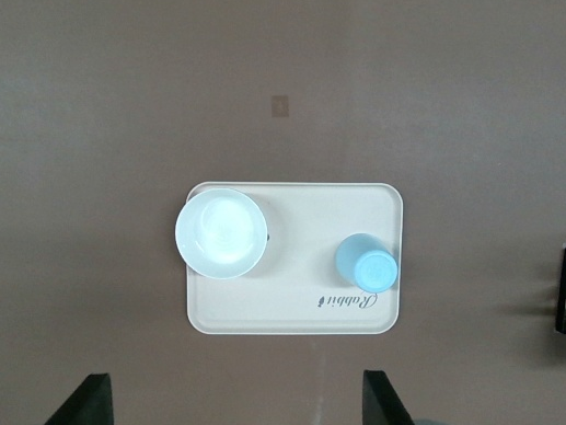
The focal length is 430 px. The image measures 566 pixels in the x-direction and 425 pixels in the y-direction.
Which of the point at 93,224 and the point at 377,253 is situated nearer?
the point at 377,253

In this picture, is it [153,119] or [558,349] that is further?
[558,349]

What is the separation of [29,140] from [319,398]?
0.559 m

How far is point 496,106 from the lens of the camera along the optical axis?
611mm

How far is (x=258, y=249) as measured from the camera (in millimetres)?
562

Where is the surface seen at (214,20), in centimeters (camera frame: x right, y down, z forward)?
(-9.4, -26.2, 57.7)

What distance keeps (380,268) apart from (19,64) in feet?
1.822

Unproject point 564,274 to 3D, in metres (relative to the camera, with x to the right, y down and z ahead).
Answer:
(0.414, 0.091, 0.635)

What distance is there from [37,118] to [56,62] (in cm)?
8.1

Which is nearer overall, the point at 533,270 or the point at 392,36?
the point at 392,36

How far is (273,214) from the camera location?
604mm

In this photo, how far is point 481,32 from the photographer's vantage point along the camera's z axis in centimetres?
60.1

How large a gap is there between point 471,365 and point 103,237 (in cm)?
57.5

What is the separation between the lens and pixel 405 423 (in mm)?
116

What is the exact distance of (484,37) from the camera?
1.975 feet

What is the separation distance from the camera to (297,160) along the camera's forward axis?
601 mm

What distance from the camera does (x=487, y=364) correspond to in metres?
0.643

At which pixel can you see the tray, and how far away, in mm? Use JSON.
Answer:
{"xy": [290, 314], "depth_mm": 618}

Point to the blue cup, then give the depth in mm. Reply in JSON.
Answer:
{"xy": [367, 264], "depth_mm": 530}
